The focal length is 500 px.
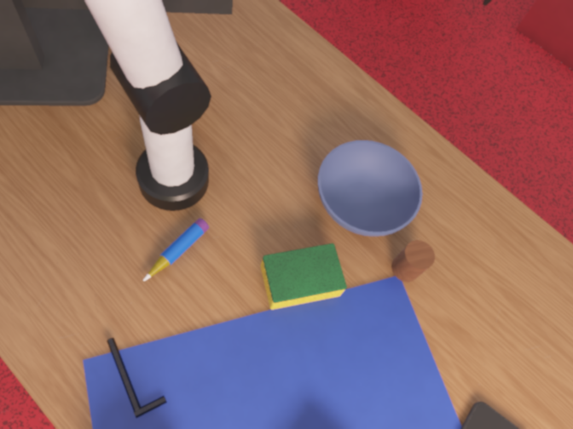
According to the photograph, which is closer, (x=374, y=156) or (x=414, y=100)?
(x=374, y=156)

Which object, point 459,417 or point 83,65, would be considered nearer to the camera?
point 459,417

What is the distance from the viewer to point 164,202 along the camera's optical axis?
599 millimetres

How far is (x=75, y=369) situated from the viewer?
1.745ft

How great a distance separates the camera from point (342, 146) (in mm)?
648

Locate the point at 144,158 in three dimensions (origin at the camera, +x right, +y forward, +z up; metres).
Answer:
(-0.174, 0.612, 0.068)

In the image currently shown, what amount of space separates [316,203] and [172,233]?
188 millimetres

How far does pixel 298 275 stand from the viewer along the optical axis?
0.573m

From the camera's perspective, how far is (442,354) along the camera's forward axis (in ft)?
1.948

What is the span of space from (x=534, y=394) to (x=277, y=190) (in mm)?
392

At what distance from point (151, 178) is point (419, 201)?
1.085 feet

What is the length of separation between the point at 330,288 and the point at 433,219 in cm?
19.4

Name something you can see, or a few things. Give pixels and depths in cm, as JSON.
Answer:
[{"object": "bowl", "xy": [369, 188], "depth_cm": 67.3}, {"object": "hex key", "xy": [129, 384], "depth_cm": 52.4}, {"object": "marker", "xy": [179, 246], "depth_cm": 58.9}, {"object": "cylinder", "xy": [413, 260], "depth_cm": 58.4}]

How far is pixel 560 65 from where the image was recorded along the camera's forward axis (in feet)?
5.851

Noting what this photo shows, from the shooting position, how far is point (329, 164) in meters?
0.653

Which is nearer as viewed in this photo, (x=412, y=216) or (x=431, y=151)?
(x=412, y=216)

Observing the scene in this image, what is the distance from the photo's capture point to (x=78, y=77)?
2.229 ft

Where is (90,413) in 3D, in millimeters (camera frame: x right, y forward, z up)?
(-202, 514, -205)
